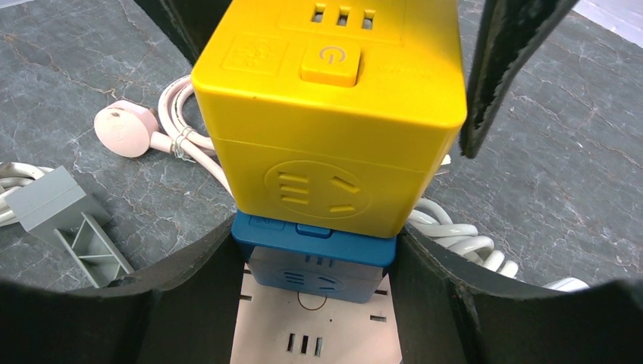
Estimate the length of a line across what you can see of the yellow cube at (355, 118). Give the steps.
Physical size ≈ 5.6 cm
Opposite edges: (204, 118), (464, 118)
Size in pixels = 464 − 204 = 260 px
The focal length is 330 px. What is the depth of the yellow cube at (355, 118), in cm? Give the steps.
Depth = focal length × physical size / size in pixels = 330 × 5.6 / 260 = 7.1 cm
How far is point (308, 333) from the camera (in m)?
0.158
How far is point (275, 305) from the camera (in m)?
0.164
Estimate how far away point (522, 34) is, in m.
0.060
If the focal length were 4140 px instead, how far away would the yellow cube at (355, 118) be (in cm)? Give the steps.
Depth = focal length × physical size / size in pixels = 4140 × 5.6 / 260 = 89.2 cm
